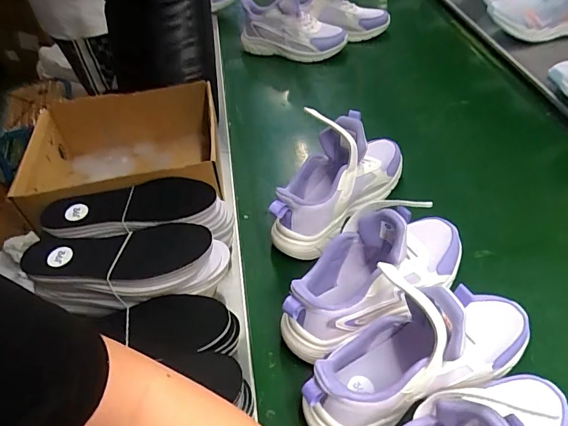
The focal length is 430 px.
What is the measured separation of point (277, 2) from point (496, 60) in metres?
0.49

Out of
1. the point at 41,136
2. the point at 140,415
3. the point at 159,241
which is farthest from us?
the point at 41,136

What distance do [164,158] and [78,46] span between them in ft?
1.85

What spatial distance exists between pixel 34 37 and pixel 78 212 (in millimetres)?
2081

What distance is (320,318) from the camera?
44.3cm

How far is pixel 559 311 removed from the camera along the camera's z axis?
0.51 meters

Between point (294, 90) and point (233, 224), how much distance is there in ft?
1.39

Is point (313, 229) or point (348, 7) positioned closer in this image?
point (313, 229)

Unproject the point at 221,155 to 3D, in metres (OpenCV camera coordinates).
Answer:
(-0.104, -0.095, 0.713)

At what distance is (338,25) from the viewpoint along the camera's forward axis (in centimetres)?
93.6

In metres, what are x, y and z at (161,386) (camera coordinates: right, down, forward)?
(-0.071, 0.102, 0.250)

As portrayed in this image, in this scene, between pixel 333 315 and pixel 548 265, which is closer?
pixel 333 315

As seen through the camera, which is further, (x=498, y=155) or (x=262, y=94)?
(x=262, y=94)

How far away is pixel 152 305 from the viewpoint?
479 mm

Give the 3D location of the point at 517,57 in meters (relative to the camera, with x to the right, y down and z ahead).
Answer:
(0.491, -0.327, 0.900)

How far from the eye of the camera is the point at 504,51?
920mm

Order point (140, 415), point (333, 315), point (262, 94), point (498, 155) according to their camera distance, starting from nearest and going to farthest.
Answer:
point (140, 415)
point (333, 315)
point (498, 155)
point (262, 94)

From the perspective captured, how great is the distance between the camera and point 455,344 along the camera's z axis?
1.202 feet

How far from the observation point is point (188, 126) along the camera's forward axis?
70.1 centimetres

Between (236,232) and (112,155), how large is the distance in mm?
284

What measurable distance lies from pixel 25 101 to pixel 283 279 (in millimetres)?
1166

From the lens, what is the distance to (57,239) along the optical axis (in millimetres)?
494

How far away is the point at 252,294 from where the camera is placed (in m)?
0.58
